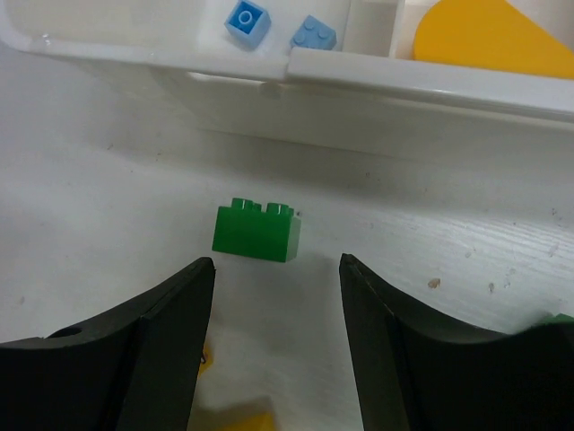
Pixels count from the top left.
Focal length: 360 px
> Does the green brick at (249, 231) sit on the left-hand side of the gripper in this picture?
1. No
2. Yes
2. Yes
